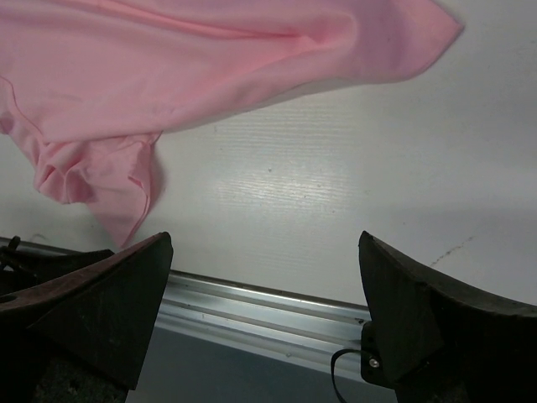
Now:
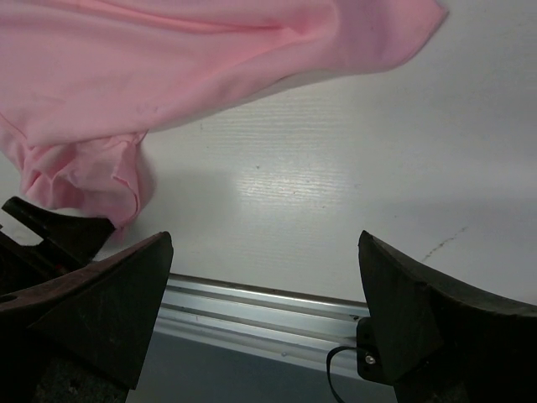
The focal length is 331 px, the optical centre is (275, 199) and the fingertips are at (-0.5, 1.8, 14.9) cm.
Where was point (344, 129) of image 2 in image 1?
[357, 136]
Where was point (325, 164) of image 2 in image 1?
[337, 169]
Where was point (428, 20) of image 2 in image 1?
[443, 34]
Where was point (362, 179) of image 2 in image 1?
[373, 185]
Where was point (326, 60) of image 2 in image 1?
[343, 69]
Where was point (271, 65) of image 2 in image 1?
[288, 72]
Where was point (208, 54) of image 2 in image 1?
[225, 58]
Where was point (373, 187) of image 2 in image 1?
[383, 194]
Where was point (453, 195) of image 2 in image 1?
[463, 204]
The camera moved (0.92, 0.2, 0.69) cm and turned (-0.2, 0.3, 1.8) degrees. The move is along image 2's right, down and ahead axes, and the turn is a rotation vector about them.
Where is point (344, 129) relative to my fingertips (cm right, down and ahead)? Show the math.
Same point in image 1: (357, 136)
Lens distortion: small
Corrected for the turn = (357, 136) rotated by (0.2, -0.3, -1.8) degrees = (353, 132)
Shift in x = 353 − 344 = 9 px, too small to triangulate
Estimated depth ≈ 28.8 cm
Right of the camera = (x − centre x) × depth / focal length = (344 − 275) × 28.8 / 331 = 6.0 cm
Down from the camera = (y − centre y) × depth / focal length = (129 − 199) × 28.8 / 331 = -6.1 cm
Offset = (right, down, depth) − fingertips = (6.0, -6.1, 28.8) − (-0.5, 1.8, 14.9) = (6.5, -7.9, 13.9) cm
Would closing now pinch that exact spot? no
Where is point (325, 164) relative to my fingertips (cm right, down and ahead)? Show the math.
Same point in image 1: (337, 169)
Lens distortion: small
Corrected for the turn = (337, 169) rotated by (0.2, -0.3, -1.8) degrees = (334, 166)
Shift in x = 334 − 325 = 9 px, too small to triangulate
Estimated depth ≈ 30.3 cm
Right of the camera = (x − centre x) × depth / focal length = (325 − 275) × 30.3 / 331 = 4.6 cm
Down from the camera = (y − centre y) × depth / focal length = (164 − 199) × 30.3 / 331 = -3.2 cm
Offset = (right, down, depth) − fingertips = (4.6, -3.2, 30.3) − (-0.5, 1.8, 14.9) = (5.1, -5.0, 15.4) cm
Would closing now pinch that exact spot? no
